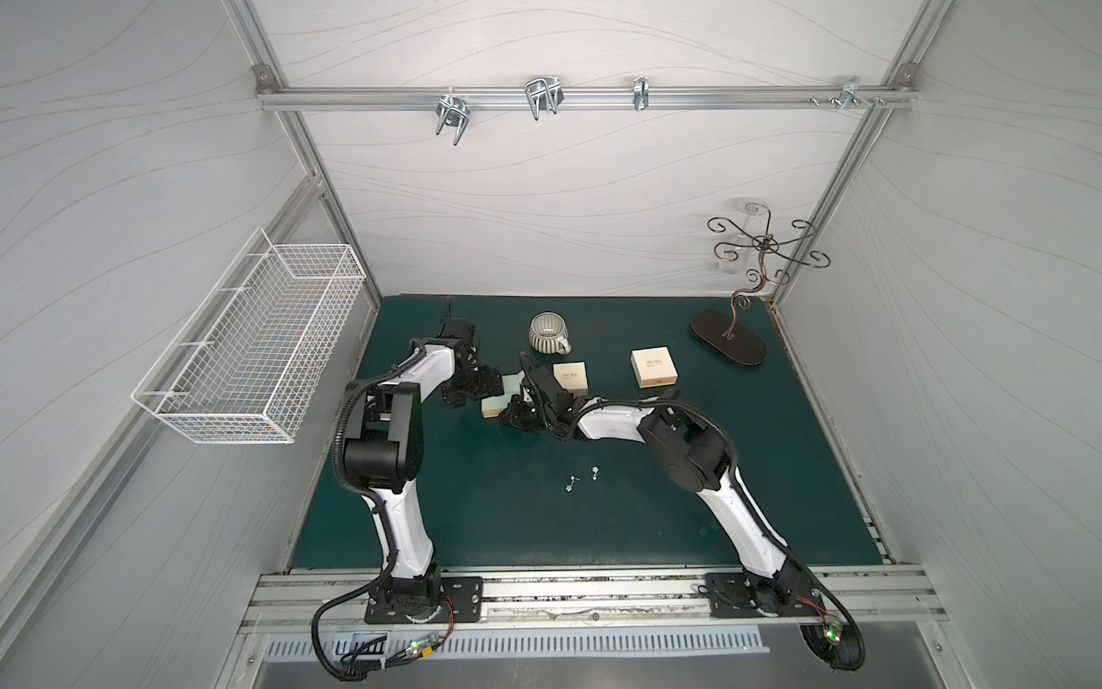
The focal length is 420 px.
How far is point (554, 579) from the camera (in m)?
0.784
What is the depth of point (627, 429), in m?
0.649
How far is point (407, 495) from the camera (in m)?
0.572
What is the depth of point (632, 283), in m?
1.209
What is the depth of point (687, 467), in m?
0.583
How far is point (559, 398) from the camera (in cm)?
81.8
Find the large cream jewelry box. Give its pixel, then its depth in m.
(653, 367), 1.048 m
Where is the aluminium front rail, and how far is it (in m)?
(518, 599), 0.760 m
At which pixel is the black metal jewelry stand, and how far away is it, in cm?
(717, 330), 113.6 cm
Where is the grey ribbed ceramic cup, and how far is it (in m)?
(552, 337), 1.055 m
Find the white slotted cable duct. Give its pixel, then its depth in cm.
(607, 642), 71.4 cm
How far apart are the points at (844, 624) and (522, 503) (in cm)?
60.4
